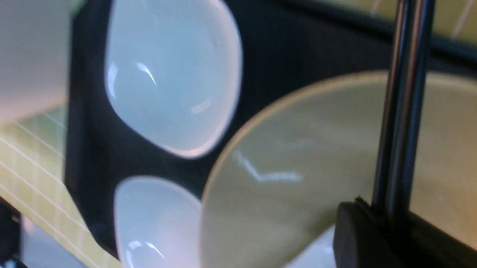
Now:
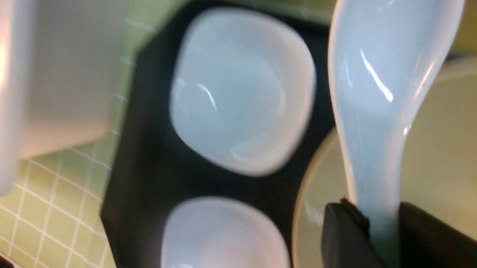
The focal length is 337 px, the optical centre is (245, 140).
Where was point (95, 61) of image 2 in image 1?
[30, 31]
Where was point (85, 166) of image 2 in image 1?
[55, 132]
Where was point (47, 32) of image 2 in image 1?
out of view
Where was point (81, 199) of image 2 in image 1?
[56, 161]
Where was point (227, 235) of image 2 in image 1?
[173, 212]
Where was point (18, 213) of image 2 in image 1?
[13, 169]
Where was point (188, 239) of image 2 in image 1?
[140, 212]
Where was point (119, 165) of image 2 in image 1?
[71, 138]
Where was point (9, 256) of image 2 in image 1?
[14, 206]
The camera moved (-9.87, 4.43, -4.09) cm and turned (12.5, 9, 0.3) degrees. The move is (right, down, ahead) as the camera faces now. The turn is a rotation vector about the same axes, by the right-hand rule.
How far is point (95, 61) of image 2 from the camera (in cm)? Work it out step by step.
In image 1: (30, 31)
Lens distortion: small
With the camera's turn undone = (30, 31) rotated by (-12.5, -9, -0.3) degrees = (-41, 101)
Parallax in x = -41 - 95 = -136 px
Pixels from centre = -41 - 245 = -286 px
Depth = (focal length × move right - pixels from centre × move ahead) / parallax = (337 × (-9.87) - (-286) × (-4.09)) / (-136) = (-3326.19 - 1169.74) / (-136) = -4495.93 / (-136) = 33.1 cm
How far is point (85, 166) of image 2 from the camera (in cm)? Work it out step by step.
In image 1: (55, 132)
Lens distortion: small
With the camera's turn undone = (55, 132) rotated by (-12.5, -9, -0.3) degrees = (-27, 211)
Parallax in x = -27 - 85 = -112 px
Pixels from centre = -27 - 245 = -272 px
Depth = (focal length × move right - pixels from centre × move ahead) / parallax = (337 × (-9.87) - (-272) × (-4.09)) / (-112) = (-3326.19 - 1112.48) / (-112) = -4438.67 / (-112) = 39.6 cm
